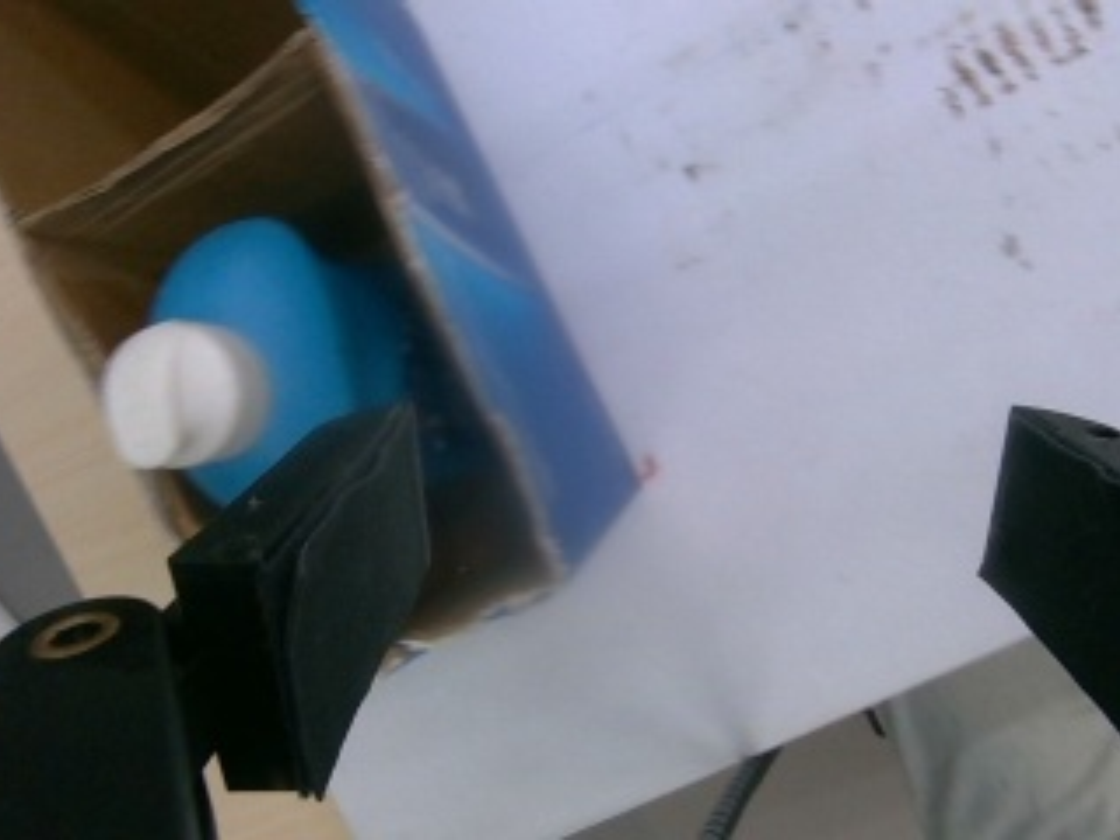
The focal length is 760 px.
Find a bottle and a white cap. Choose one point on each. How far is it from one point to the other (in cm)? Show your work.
Bottle: pixel (264, 355), depth ≈ 18.6 cm
White cap: pixel (187, 393), depth ≈ 16.1 cm
Offset in the image plane ≈ 1.1 cm
Depth offset = 18.6 - 16.1 = 2.5 cm
Total distance = √(offset in the image plane² + depth offset²) = √(1.1² + 2.5²) = 2.7 cm
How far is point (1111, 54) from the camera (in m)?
0.322
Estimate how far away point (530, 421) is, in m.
0.219
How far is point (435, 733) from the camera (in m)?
0.375
